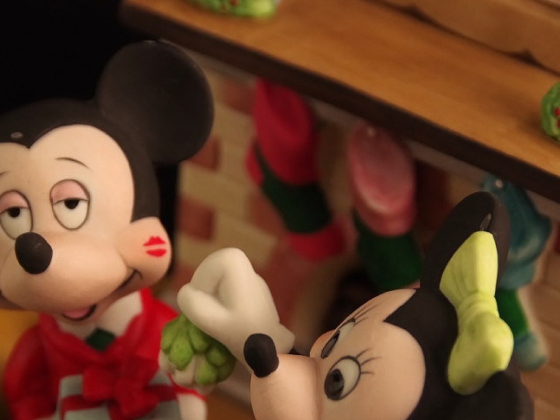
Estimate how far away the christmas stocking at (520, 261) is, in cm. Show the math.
Opposite edges: (507, 181), (530, 371)
Actual size ≈ 3.5 cm
Size in the image = √((530 - 507)² + (371 - 181)²) = 191 px
Focal length ≈ 2950 px
Depth = focal length · actual size / size in the image = 2950 · 3.5 / 191 = 54.1 cm
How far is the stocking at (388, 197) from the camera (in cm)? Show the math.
Opposite edges: (365, 122), (382, 291)
Actual size ≈ 3.2 cm
Size in the image = √((382 - 365)² + (291 - 122)²) = 170 px
Depth = focal length · actual size / size in the image = 2950 · 3.2 / 170 = 55.5 cm
